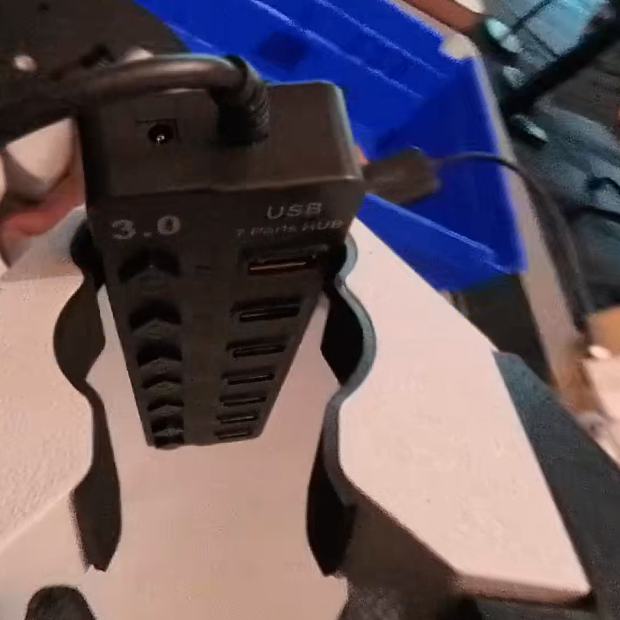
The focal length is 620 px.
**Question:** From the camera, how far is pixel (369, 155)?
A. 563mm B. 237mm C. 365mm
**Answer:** A

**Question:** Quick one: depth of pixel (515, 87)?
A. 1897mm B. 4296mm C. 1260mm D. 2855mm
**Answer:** D

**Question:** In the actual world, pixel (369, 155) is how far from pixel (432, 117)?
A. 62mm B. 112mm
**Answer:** A

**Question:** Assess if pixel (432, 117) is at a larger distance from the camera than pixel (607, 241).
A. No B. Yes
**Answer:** A

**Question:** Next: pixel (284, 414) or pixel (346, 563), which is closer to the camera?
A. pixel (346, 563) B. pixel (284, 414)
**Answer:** A

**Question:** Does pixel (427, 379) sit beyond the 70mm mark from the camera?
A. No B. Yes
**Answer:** B

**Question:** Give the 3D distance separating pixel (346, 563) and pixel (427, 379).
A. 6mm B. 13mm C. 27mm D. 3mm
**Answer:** C

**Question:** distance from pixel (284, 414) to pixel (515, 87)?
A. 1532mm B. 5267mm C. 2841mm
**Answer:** C

